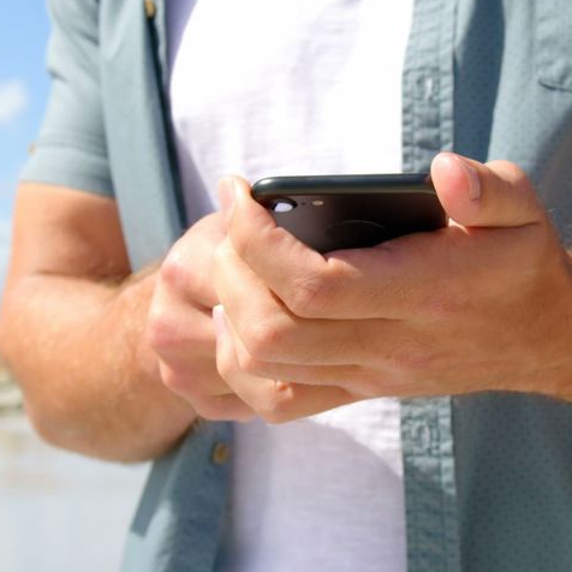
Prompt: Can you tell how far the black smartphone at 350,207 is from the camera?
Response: About 0.560 m

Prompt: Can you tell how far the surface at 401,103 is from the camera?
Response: About 0.728 m

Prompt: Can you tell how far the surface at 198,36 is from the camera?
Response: About 0.807 m

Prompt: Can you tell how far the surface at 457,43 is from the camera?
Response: About 0.723 m

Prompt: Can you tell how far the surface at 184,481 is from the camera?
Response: About 0.754 m

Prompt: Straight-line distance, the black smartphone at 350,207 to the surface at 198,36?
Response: About 0.285 m

